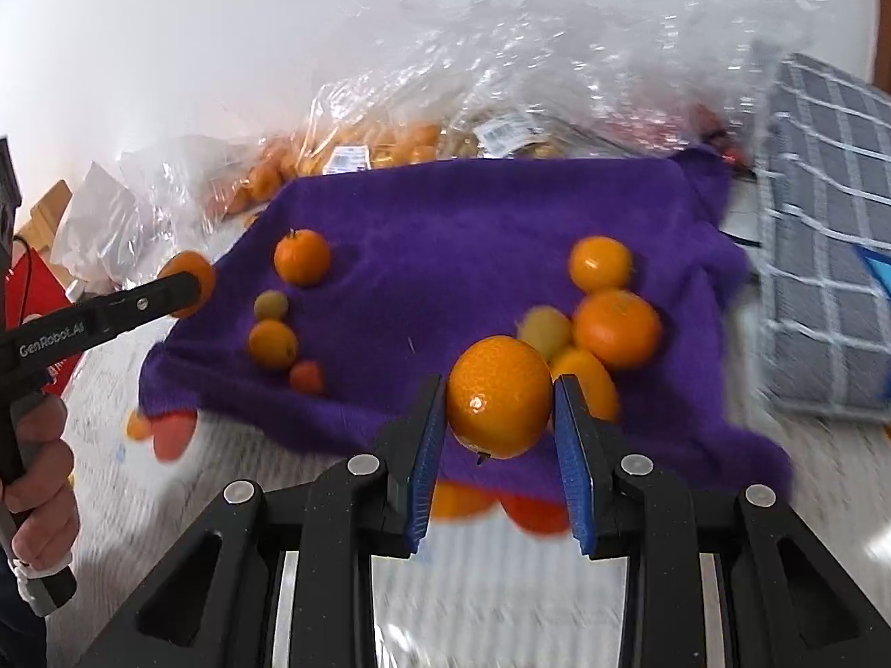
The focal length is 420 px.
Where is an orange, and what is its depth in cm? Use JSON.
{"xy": [500, 382], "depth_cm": 10.6}
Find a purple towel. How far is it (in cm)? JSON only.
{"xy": [444, 251], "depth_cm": 28.4}
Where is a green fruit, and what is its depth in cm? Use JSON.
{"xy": [546, 327], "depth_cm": 19.6}
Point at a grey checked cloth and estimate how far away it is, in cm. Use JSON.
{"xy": [850, 169], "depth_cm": 21.6}
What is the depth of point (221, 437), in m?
0.20
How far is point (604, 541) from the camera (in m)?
0.06
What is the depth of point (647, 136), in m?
0.30
